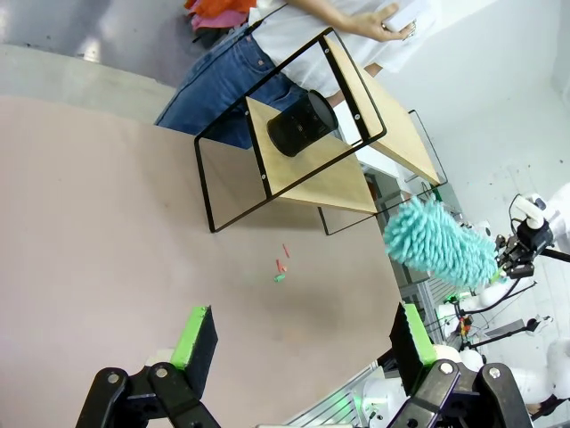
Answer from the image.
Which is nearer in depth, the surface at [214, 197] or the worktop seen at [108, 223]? The closer one is the worktop seen at [108, 223].
